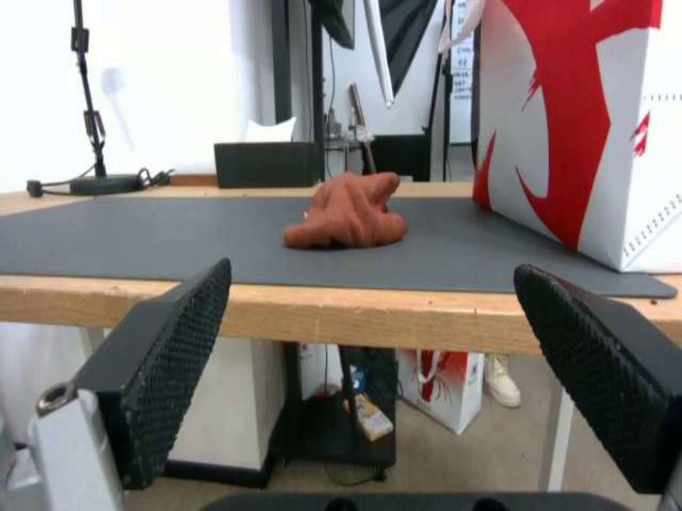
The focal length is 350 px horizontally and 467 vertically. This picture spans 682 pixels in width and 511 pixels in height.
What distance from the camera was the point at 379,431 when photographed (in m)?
1.17

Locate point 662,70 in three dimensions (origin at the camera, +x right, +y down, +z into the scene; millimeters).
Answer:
(220, -96, 238)

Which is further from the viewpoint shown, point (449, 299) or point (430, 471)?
point (430, 471)

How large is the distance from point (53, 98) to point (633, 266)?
1.31 metres

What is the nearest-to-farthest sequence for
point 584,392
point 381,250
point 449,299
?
1. point 584,392
2. point 449,299
3. point 381,250

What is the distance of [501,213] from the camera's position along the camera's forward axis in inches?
17.53

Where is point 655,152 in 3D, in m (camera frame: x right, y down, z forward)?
(0.224, -0.056, 0.246)

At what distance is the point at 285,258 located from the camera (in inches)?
12.02

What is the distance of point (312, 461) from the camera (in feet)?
3.87

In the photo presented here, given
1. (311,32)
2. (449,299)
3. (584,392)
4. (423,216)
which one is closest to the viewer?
(584,392)

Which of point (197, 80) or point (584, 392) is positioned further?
point (197, 80)

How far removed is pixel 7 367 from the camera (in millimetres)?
1177

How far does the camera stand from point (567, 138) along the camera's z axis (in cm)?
30.4

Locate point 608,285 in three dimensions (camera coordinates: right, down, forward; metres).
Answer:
(0.188, 0.015, 0.243)

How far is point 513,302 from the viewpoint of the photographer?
222mm

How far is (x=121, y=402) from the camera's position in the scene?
0.07 metres

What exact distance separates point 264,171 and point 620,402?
2.558 ft

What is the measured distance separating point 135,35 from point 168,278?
0.88 metres

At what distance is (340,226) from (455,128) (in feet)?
8.36

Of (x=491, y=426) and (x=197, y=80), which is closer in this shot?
(x=197, y=80)

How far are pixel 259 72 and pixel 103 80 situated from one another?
420 millimetres

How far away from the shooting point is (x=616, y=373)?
7.9 centimetres
